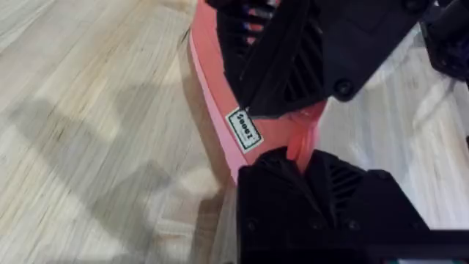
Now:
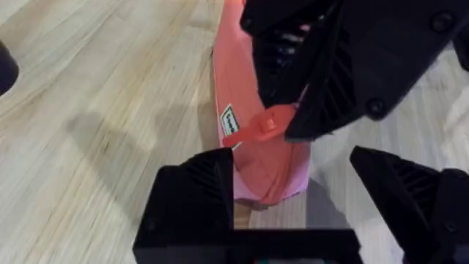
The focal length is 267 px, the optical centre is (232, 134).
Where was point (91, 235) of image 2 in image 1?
[38, 233]
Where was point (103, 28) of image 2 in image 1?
[61, 0]
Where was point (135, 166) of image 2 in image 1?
[93, 156]
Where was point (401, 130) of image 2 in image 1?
[374, 124]
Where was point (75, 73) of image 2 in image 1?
[25, 49]
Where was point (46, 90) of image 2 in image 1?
out of view
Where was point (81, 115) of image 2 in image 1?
[31, 97]
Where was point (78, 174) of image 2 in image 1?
[25, 164]
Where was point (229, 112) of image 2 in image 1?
moved
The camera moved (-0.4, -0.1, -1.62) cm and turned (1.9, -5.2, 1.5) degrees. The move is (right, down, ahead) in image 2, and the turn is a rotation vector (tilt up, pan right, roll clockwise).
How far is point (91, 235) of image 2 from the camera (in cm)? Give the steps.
Same point in image 1: (38, 233)
Lens distortion: small
Corrected for the turn = (38, 233) rotated by (-1.9, 5.2, -1.5) degrees = (73, 242)
Shift in x = 73 - 91 = -18 px
Pixels from centre = 73 - 232 = -159 px
Depth = (focal length * move right - pixels from centre * move ahead) / shift = (267 * (-0.4) - (-159) * (-1.62)) / (-18) = (-106.8 - 257.58) / (-18) = -364.38 / (-18) = 20.2 cm
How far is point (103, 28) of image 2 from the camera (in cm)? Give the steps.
Same point in image 1: (61, 0)
Lens distortion: small
Corrected for the turn = (61, 0) rotated by (-1.9, 5.2, -1.5) degrees = (93, 21)
Shift in x = 93 - 103 = -10 px
Pixels from centre = 93 - 232 = -139 px
Depth = (focal length * move right - pixels from centre * move ahead) / shift = (267 * (-0.4) - (-139) * (-1.62)) / (-10) = (-106.8 - 225.18) / (-10) = -331.98 / (-10) = 33.2 cm
